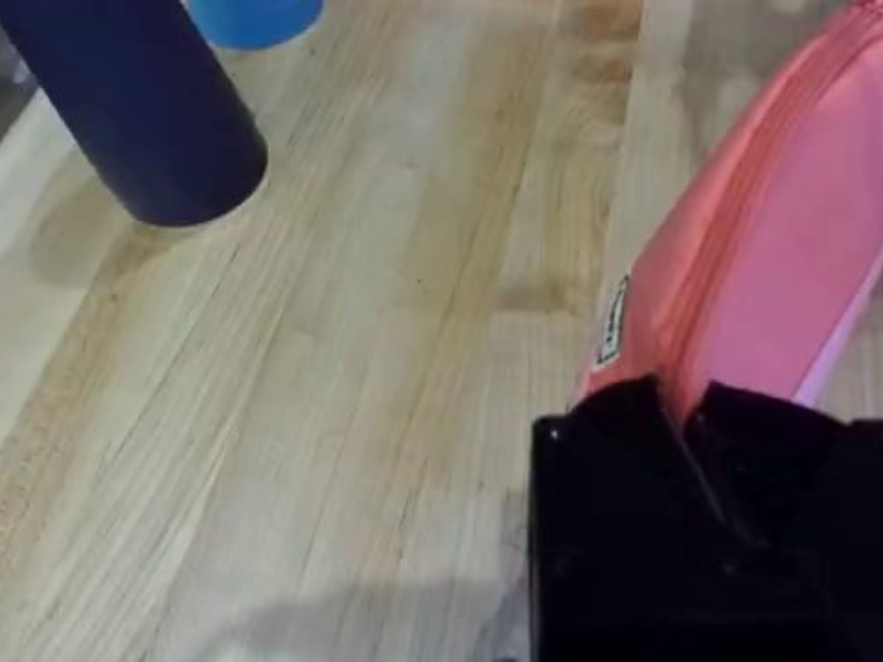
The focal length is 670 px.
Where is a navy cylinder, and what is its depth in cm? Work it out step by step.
Pixel: (129, 74)
Edges: (71, 130), (204, 44)
Size in the image = √((204 - 71)² + (130 - 44)²) = 158 px
Real size ≈ 6.5 cm
Distance from the camera = focal length · real size / size in the image = 670 · 6.5 / 158 = 27.6 cm
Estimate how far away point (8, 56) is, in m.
1.462
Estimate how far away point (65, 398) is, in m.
0.282
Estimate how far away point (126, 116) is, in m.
0.271
